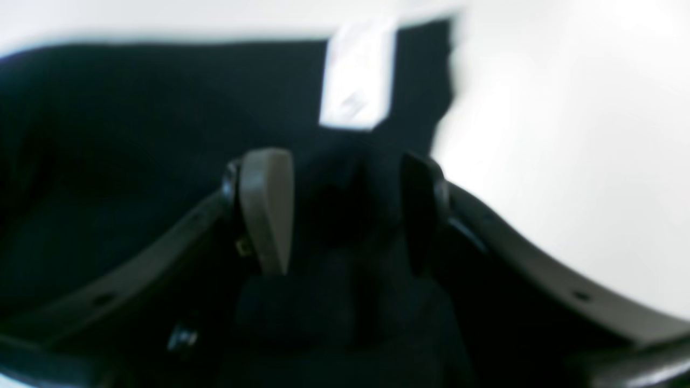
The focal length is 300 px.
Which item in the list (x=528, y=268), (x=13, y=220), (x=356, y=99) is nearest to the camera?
(x=528, y=268)

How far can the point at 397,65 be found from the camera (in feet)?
0.62

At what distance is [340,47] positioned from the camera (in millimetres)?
182

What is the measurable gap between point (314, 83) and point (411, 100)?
0.06 m

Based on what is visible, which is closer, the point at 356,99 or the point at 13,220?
the point at 13,220

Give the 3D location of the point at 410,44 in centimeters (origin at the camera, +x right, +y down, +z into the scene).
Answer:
(4.2, -9.8, 19.3)

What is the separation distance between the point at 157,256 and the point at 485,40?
0.23 metres

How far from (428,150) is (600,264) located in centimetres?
14.9

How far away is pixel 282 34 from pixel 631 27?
0.931ft

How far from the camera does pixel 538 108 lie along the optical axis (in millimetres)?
209

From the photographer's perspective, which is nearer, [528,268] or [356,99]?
[528,268]

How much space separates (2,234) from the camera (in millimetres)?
117

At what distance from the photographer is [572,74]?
0.22m

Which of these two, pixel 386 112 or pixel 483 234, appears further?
pixel 386 112

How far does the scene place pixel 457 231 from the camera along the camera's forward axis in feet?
0.26

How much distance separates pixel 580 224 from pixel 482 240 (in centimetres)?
18.8

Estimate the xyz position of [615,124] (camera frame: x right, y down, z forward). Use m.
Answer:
(0.206, -0.053, 0.223)

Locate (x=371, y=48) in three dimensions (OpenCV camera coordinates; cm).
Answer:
(1.6, -9.2, 18.6)

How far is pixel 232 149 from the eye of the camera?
142 millimetres

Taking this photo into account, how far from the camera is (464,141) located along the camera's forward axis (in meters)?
0.19

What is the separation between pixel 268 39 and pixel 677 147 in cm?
32.6

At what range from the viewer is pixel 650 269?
0.701 feet

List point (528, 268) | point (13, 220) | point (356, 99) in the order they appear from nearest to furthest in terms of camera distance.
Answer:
point (528, 268) → point (13, 220) → point (356, 99)
